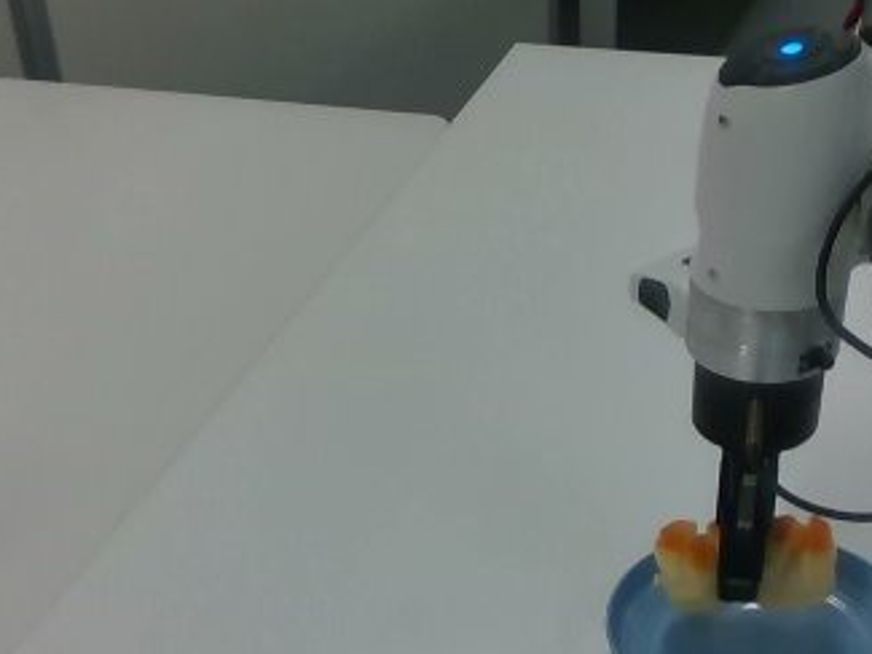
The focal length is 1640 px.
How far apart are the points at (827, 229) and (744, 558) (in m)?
0.22
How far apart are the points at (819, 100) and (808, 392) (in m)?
0.18
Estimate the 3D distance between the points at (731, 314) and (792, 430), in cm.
9.0
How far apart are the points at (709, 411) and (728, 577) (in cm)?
12.4
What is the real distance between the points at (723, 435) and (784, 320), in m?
0.09
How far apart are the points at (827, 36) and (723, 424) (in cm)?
22.5
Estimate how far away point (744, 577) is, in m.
1.01
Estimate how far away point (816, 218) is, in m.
0.84
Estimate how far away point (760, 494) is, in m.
0.95
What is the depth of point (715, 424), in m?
0.94
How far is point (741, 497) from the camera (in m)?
0.95
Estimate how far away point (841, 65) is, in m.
0.81
